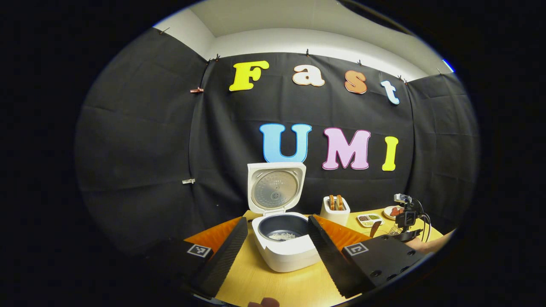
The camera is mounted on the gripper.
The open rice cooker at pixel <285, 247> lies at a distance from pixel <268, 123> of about 760 mm.
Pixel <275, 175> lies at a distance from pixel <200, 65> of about 1134 mm.
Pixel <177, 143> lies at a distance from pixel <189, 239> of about 854 mm.
